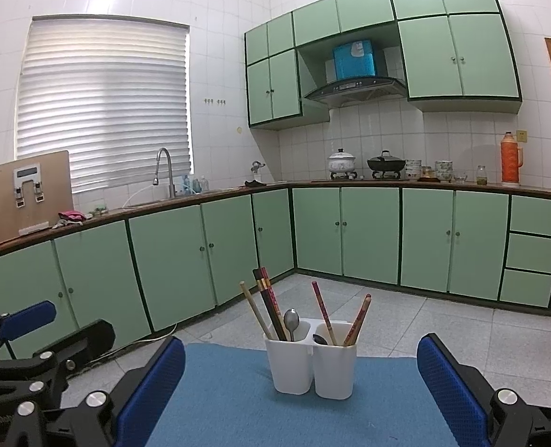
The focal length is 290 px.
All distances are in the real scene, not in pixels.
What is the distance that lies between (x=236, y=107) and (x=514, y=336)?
2.85m

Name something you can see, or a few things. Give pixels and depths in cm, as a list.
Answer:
- white two-part holder (314,369): 42.7 cm
- silver spoon (292,321): 48.4 cm

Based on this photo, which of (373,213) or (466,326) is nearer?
(466,326)

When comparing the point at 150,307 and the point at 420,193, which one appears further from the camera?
the point at 420,193

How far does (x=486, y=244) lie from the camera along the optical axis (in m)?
1.43

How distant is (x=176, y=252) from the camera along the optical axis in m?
1.66

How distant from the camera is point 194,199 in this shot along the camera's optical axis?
68.52 inches

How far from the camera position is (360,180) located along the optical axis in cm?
205.9

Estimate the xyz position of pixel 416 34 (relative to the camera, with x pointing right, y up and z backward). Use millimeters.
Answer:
(923, 1354, -1520)

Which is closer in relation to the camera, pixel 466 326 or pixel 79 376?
pixel 79 376

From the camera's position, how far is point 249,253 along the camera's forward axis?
2098 millimetres

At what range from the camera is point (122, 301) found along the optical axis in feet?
4.62

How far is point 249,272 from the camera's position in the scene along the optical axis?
2.10 m

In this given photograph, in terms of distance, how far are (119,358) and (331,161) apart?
2089mm

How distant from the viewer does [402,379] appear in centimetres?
44.0

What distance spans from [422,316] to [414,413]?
4.491 ft

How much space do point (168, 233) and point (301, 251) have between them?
47.88 inches

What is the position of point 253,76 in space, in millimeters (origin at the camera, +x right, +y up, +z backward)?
(-235, 1442, -2580)
